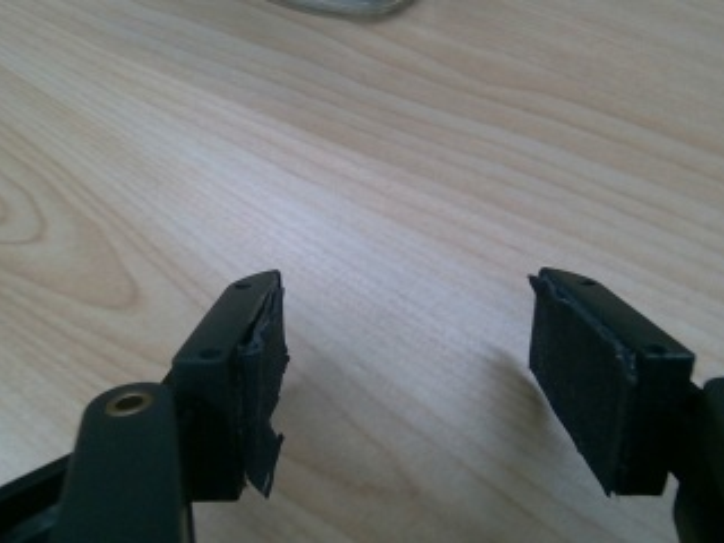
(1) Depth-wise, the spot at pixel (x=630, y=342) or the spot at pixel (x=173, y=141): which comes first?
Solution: The spot at pixel (x=630, y=342)
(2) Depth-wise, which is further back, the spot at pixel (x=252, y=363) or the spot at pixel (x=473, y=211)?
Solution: The spot at pixel (x=473, y=211)
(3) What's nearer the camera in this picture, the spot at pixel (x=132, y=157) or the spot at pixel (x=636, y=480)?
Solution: The spot at pixel (x=636, y=480)
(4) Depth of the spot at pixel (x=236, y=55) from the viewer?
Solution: 17.6 centimeters
